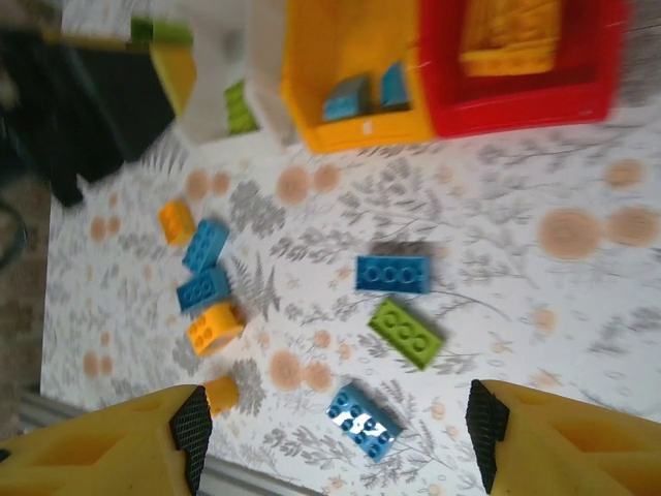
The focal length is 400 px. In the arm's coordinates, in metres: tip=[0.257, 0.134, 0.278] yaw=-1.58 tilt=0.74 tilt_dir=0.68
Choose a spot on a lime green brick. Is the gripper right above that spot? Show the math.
Lime green brick: pixel (390, 322)
Going straight down, the gripper lands at: (502, 320)
Error right in the picture ≈ -0.092 m
Error up in the picture ≈ -0.003 m
Picture right, in the arm's axes = (cos(yaw), sin(yaw)) = (cos(-1.58), sin(-1.58)) = (-0.009, -1.000)
Picture up, in the arm's axes = (-sin(yaw), cos(yaw)) = (1.000, -0.009)
Move = error right × picture right + error up × picture up = -0.092 × (-0.009, -1.000) + (-0.003) × (1.000, -0.009) = (-0.002, 0.092) m
Target = tip + move = (0.257, 0.134) + (-0.002, 0.092) = (0.255, 0.226) m
Length of the move = √((-0.002)² + 0.092²) = 0.092 m
Lined up (within 0.02 m)? 0.092 ≥ 0.02, so no
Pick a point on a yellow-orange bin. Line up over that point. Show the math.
Yellow-orange bin: pixel (341, 40)
Going straight down, the gripper lands at: (502, 320)
Error right in the picture ≈ -0.133 m
Error up in the picture ≈ 0.277 m
Picture right, in the arm's axes = (cos(yaw), sin(yaw)) = (cos(-1.58), sin(-1.58)) = (-0.009, -1.000)
Picture up, in the arm's axes = (-sin(yaw), cos(yaw)) = (1.000, -0.009)
Move = error right × picture right + error up × picture up = -0.133 × (-0.009, -1.000) + 0.277 × (1.000, -0.009) = (0.278, 0.131) m
Target = tip + move = (0.257, 0.134) + (0.278, 0.131) = (0.535, 0.265) m
Length of the move = √(0.278² + 0.131²) = 0.307 m
Lined up before moving (within 0.02 m)? 0.307 ≥ 0.02, so no
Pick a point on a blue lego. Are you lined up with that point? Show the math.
Blue lego: pixel (352, 410)
Going straight down, the gripper lands at: (502, 320)
Error right in the picture ≈ -0.127 m
Error up in the picture ≈ -0.081 m
Picture right, in the arm's axes = (cos(yaw), sin(yaw)) = (cos(-1.58), sin(-1.58)) = (-0.009, -1.000)
Picture up, in the arm's axes = (-sin(yaw), cos(yaw)) = (1.000, -0.009)
Move = error right × picture right + error up × picture up = -0.127 × (-0.009, -1.000) + (-0.081) × (1.000, -0.009) = (-0.080, 0.128) m
Target = tip + move = (0.257, 0.134) + (-0.080, 0.128) = (0.177, 0.262) m
Length of the move = √((-0.080)² + 0.128²) = 0.151 m
Lined up (within 0.02 m)? 0.151 ≥ 0.02, so no
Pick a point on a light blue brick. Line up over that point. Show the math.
Light blue brick: pixel (210, 238)
Going straight down, the gripper lands at: (502, 320)
Error right in the picture ≈ -0.303 m
Error up in the picture ≈ 0.088 m
Picture right, in the arm's axes = (cos(yaw), sin(yaw)) = (cos(-1.58), sin(-1.58)) = (-0.009, -1.000)
Picture up, in the arm's axes = (-sin(yaw), cos(yaw)) = (1.000, -0.009)
Move = error right × picture right + error up × picture up = -0.303 × (-0.009, -1.000) + 0.088 × (1.000, -0.009) = (0.091, 0.302) m
Target = tip + move = (0.257, 0.134) + (0.091, 0.302) = (0.348, 0.436) m
Length of the move = √(0.091² + 0.302²) = 0.315 m
Lined up before moving (within 0.02 m)? 0.315 ≥ 0.02, so no
